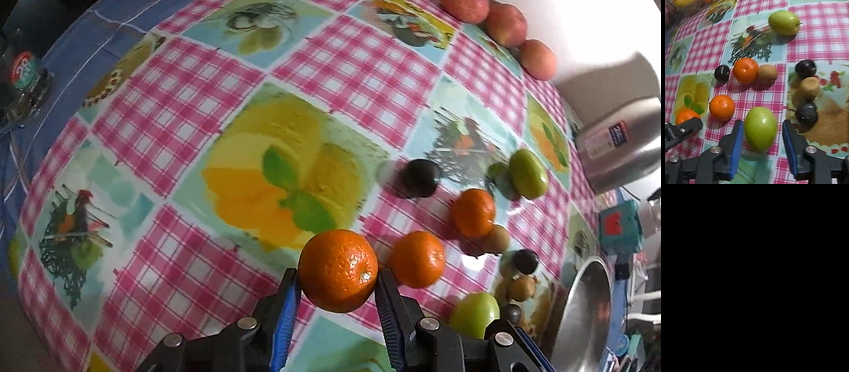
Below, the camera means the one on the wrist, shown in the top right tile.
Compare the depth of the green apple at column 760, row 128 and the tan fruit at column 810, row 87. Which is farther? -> The tan fruit
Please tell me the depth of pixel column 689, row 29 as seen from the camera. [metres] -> 0.345 m
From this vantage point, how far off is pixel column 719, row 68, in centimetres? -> 20.9 cm
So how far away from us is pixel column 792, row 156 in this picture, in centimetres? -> 7.6 cm
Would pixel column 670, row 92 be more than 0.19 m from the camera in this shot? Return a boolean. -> True
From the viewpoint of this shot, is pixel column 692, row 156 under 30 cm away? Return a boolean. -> True
